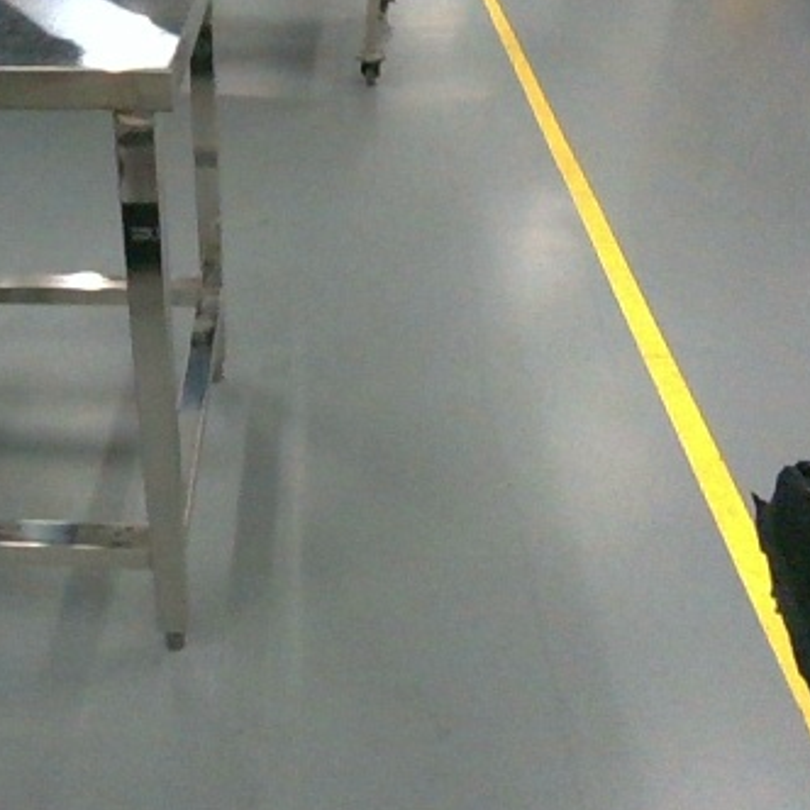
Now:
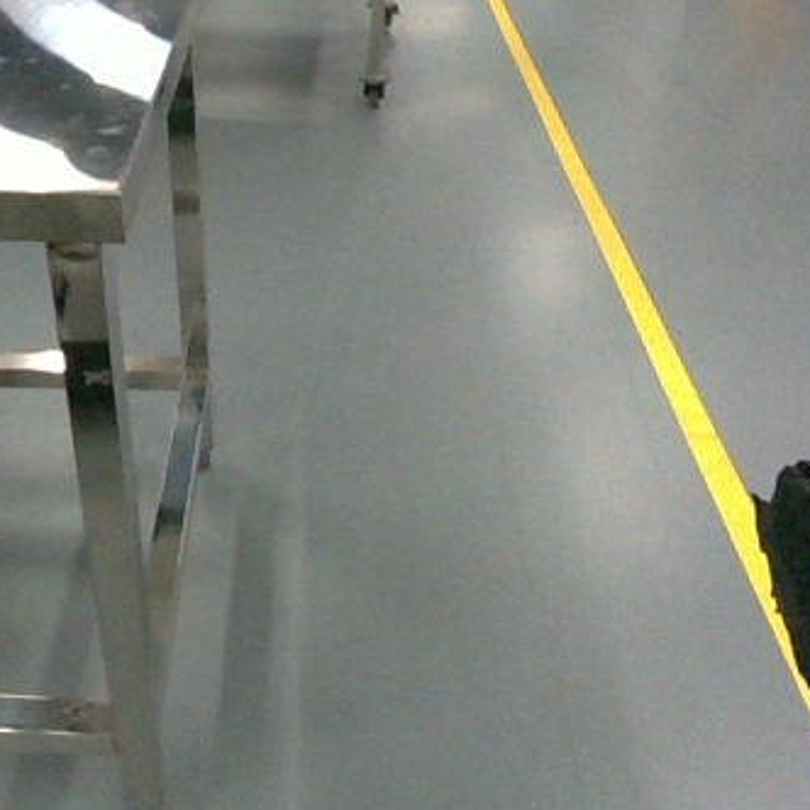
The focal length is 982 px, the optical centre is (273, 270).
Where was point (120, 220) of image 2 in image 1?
[169, 93]
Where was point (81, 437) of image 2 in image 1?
[132, 278]
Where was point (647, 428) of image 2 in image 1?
[610, 351]
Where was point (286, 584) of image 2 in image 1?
[290, 470]
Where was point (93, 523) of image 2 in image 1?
[139, 354]
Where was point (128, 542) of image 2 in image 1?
[167, 380]
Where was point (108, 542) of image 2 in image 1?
[150, 372]
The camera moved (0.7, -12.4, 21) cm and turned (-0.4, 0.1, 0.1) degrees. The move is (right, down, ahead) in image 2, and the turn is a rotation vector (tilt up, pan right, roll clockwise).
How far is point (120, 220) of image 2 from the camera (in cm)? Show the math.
Match in image 1: (169, 93)
Lens distortion: small
Without the rotation = (169, 93) rotated by (0.4, -0.1, -0.1) degrees = (167, 86)
Disparity in y = 86 − 220 = -134 px
Pixels from centre = 86 − 270 = -184 px
Depth = (focal length × move down − pixels from centre × move ahead) ÷ disparity = (982 × (-12.4) − (-184) × 21) ÷ (-134) = (-12176.8 − (-3864)) ÷ (-134) = -8312.8 ÷ (-134) = 62.0 cm
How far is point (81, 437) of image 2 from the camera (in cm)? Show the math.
Match in image 1: (132, 278)
Lens distortion: small
Without the rotation = (132, 278) rotated by (0.4, -0.1, -0.1) degrees = (130, 271)
Disparity in y = 271 − 437 = -166 px
Pixels from centre = 271 − 270 = 1 px
Depth = (focal length × move down − pixels from centre × move ahead) ÷ disparity = (982 × (-12.4) − 1 × 21) ÷ (-166) = (-12176.8 − 21) ÷ (-166) = -12197.8 ÷ (-166) = 73.5 cm
